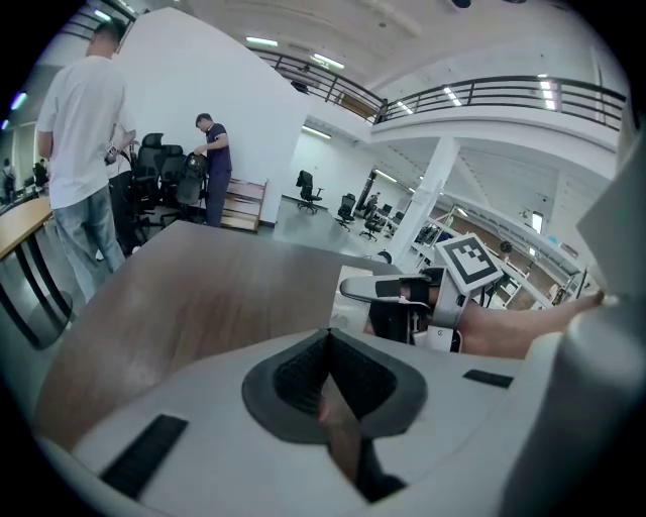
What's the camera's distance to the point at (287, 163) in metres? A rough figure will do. The point at (287, 163) sits about 2.1 m away.
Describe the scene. A wide-angle view shows a large, bright indoor space with a brown table in front and a gripper at the bottom edge. Two people stand on the left near black office chairs, and an arm with a device bearing a black-and-white square marker reaches in from the right. An upper level with dark railings runs along the back.
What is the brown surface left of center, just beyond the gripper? It is a wooden-looking tabletop.
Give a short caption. Gripper view of a busy workspace
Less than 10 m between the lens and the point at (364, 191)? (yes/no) yes
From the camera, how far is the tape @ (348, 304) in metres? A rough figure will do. The tape @ (348, 304) sits about 0.2 m away.
